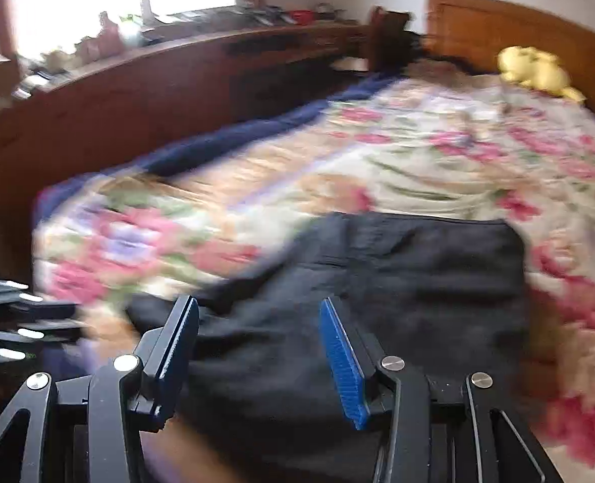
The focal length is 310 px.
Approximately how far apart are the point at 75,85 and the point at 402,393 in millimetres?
977

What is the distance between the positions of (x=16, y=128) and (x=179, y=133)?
0.602 m

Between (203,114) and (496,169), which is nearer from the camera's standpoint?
(496,169)

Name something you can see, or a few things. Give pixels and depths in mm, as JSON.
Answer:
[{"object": "jacket", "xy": [412, 284], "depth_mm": 242}]

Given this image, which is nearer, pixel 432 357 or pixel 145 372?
pixel 145 372

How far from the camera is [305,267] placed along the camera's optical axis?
269 millimetres

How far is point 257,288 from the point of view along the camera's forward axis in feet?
0.819

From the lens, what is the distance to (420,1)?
134.4 centimetres

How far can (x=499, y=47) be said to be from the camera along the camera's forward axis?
117.4 centimetres

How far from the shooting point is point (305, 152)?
1.642 ft

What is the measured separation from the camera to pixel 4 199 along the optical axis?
0.570 meters

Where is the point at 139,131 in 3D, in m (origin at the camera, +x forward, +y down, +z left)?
(0.891, -0.363, 0.517)

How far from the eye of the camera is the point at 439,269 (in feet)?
0.830

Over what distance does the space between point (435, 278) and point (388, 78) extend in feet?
3.736

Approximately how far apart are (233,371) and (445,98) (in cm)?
111.7

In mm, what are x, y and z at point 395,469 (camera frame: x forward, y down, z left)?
(44, 42, -19)

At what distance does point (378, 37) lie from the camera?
115.1 centimetres

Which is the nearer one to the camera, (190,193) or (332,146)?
(190,193)
